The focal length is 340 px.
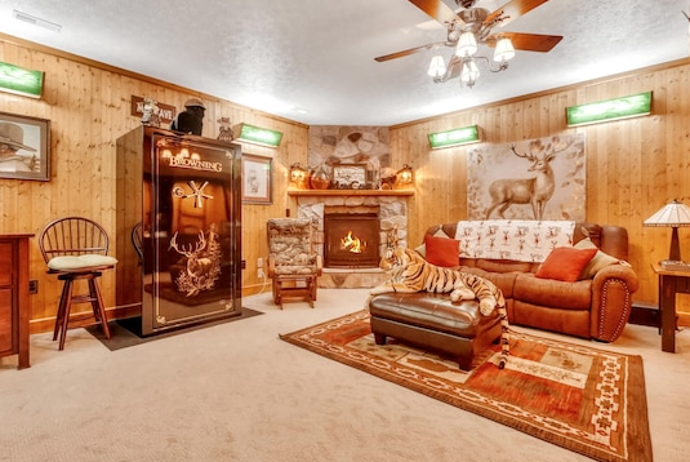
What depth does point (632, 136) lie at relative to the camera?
4.17 metres

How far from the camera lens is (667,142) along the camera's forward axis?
3.98 m

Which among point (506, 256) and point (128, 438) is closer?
point (128, 438)

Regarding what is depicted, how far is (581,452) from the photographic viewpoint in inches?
66.2

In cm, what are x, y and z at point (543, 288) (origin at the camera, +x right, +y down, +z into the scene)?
(193, 56, 350)

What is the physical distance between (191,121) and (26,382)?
102 inches

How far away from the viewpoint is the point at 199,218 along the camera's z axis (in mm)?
3479

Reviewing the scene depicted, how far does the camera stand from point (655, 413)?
2066 mm

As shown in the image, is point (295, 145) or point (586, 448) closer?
point (586, 448)

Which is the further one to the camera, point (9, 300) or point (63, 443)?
point (9, 300)

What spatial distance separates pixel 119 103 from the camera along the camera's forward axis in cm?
361

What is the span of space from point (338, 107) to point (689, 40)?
3.72m

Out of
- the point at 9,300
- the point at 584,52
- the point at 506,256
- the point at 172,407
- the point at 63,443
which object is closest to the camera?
the point at 63,443

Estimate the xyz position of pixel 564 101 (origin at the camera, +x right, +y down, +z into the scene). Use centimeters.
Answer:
(278, -166, 456)

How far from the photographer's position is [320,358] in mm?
2731

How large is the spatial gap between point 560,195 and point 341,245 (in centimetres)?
318

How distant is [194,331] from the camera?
332cm

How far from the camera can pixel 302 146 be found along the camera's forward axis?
582 centimetres

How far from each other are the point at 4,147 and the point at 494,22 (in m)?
4.23

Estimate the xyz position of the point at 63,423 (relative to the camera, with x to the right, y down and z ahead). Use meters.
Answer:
(-1.51, 1.03, 1.71)

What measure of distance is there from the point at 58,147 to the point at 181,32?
1.71 meters

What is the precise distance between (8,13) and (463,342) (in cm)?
440

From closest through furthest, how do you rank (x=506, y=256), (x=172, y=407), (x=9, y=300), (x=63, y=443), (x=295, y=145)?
1. (x=63, y=443)
2. (x=172, y=407)
3. (x=9, y=300)
4. (x=506, y=256)
5. (x=295, y=145)
